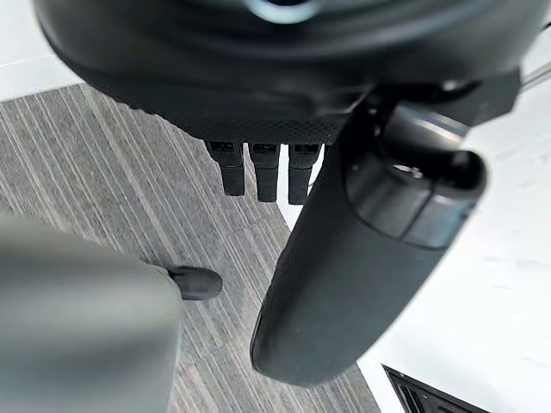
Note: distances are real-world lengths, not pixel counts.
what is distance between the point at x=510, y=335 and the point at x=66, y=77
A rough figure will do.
86 centimeters

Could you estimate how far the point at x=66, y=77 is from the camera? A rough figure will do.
53 centimeters

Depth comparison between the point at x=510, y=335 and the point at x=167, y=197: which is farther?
The point at x=167, y=197

